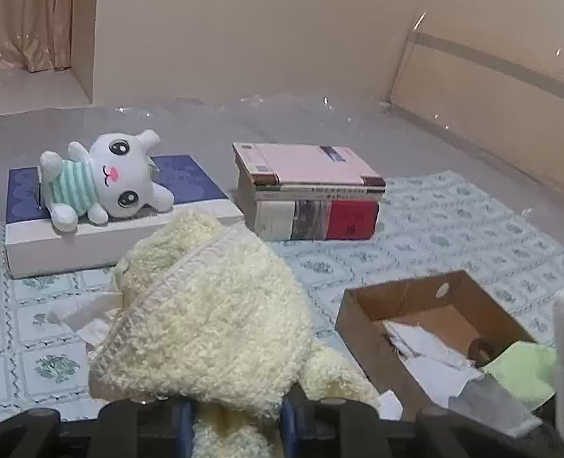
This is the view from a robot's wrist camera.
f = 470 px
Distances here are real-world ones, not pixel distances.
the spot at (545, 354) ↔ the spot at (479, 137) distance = 47.9 in
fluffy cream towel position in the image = (204, 321)
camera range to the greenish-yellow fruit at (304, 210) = Not in frame
